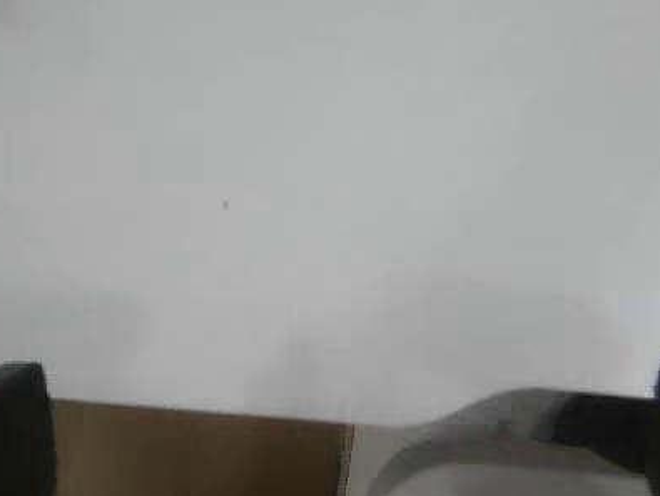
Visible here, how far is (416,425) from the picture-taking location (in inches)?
13.78

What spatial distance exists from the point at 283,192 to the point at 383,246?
4.3 cm

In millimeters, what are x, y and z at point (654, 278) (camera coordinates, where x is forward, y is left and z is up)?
(335, -127, -12)

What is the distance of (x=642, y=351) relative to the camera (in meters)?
0.34

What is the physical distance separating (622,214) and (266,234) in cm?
13.7

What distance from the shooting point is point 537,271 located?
33.4cm

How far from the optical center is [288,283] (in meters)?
0.34

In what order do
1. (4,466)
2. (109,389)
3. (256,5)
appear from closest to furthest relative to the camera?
(4,466) → (256,5) → (109,389)

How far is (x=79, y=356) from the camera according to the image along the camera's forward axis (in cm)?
34.2

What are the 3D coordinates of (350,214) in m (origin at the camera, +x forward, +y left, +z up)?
(0.328, -0.008, 0.013)

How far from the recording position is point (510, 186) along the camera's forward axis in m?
0.33

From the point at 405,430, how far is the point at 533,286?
0.08 m

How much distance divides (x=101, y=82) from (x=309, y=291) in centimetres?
10.9

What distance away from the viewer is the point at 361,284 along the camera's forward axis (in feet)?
1.10

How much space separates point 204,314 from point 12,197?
0.08 meters

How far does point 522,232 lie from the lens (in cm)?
33.0

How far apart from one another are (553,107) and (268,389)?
156 millimetres

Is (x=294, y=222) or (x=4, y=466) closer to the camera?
(x=4, y=466)

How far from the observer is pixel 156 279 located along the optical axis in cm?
33.4

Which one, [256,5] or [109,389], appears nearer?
[256,5]

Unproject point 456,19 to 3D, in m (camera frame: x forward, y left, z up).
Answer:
(0.311, -0.046, 0.083)

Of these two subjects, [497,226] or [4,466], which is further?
[497,226]

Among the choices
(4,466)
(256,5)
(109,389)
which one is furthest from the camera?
(109,389)
